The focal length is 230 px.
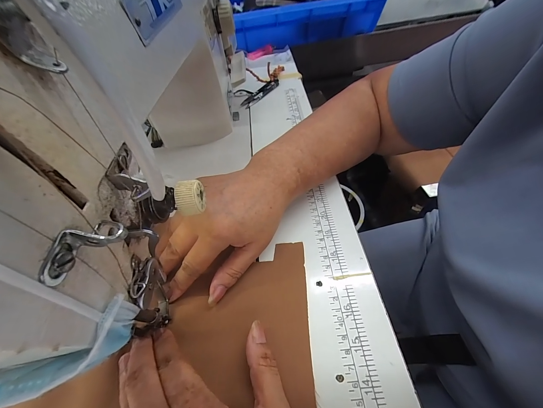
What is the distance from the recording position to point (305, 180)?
9.49 inches

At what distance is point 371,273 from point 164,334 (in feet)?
0.611

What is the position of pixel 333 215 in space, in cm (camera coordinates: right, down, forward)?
(7.0, 1.3, 26.0)

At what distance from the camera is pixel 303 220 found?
0.851 ft

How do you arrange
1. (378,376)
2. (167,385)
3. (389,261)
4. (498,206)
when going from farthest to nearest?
1. (389,261)
2. (498,206)
3. (378,376)
4. (167,385)

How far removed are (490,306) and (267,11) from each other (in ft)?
2.032

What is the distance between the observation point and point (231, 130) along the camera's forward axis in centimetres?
37.2

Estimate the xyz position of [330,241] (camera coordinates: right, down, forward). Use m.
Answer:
(0.062, 0.039, 0.239)

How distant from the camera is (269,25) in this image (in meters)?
0.536

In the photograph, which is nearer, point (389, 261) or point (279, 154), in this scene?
point (279, 154)

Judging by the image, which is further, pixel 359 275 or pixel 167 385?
pixel 359 275

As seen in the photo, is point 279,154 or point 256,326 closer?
point 256,326

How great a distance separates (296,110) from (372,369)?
365 mm

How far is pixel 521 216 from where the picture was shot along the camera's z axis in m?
0.189

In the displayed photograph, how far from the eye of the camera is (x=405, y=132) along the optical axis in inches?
10.93

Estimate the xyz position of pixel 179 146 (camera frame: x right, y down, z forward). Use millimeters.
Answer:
(-145, -90, 362)

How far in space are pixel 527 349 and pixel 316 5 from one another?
63.9cm

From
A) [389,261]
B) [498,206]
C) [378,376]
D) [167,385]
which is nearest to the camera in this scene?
[167,385]

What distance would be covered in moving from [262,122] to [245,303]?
0.290 m

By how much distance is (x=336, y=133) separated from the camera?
271mm

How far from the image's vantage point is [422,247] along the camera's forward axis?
1.258 ft

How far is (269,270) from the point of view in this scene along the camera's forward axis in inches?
8.89

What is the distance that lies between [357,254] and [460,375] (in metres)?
0.229
